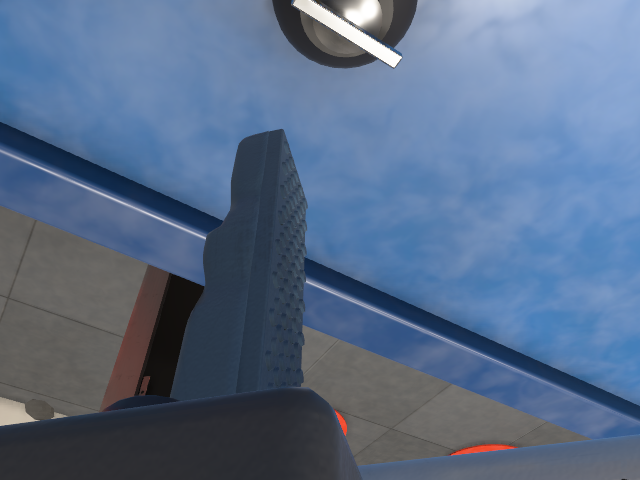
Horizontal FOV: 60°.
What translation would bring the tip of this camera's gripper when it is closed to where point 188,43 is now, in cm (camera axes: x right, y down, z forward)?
(-6.9, -9.2, 17.7)

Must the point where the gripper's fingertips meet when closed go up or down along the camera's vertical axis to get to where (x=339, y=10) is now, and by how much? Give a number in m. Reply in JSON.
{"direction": "up", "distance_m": 0.083}

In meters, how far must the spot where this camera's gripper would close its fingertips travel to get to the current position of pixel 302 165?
0.233

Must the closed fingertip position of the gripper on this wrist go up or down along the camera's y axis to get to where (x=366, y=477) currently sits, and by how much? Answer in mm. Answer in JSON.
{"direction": "down", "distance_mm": 42}

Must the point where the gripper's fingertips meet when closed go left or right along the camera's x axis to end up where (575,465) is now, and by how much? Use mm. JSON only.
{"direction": "right", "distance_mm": 28}

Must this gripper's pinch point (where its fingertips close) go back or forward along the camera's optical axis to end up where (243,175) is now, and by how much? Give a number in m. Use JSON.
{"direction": "back", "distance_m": 0.019}

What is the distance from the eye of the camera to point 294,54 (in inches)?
12.45

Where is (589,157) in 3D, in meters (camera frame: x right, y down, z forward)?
(0.176, -0.054, 0.362)

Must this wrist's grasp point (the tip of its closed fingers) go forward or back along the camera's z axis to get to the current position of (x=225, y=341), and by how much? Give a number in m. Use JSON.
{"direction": "back", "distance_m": 0.053}

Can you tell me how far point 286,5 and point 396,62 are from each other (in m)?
0.062

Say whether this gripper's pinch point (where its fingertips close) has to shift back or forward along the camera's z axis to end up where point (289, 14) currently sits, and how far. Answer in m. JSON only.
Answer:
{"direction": "forward", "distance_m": 0.132}

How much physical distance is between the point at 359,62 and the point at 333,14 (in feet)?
0.162

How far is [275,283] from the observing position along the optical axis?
9.4 centimetres

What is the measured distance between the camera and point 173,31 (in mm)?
308

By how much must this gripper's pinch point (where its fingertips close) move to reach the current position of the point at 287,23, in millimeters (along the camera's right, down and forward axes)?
(-11, -88, 137)

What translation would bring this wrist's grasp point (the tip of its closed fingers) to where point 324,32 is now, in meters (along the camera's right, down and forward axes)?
(0.007, -0.077, 0.119)

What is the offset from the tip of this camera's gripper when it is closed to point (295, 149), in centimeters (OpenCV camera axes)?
(-1.1, -4.0, 22.3)

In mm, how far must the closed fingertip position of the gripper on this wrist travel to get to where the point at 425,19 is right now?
206

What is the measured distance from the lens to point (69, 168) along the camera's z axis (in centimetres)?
35.1

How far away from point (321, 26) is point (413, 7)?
0.053 meters
